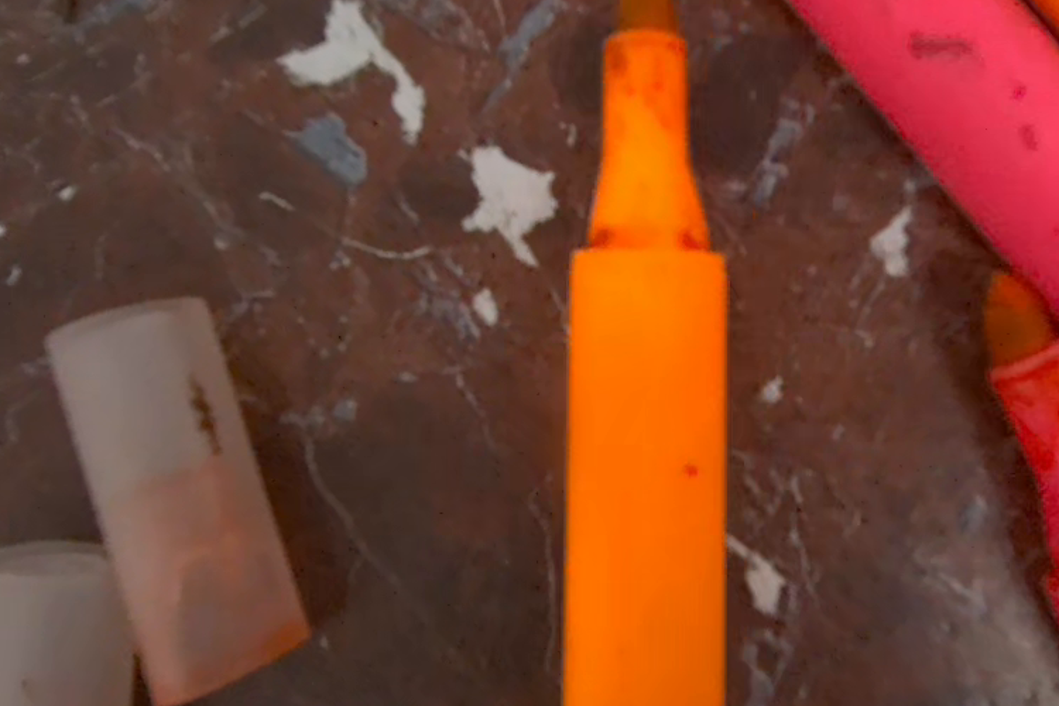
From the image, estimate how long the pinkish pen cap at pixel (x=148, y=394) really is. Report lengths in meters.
0.04 metres
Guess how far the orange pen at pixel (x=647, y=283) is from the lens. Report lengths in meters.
0.09 metres
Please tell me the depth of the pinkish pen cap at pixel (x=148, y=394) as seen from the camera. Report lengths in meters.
0.09 metres
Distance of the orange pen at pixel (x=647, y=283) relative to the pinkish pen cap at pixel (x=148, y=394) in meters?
0.05 metres
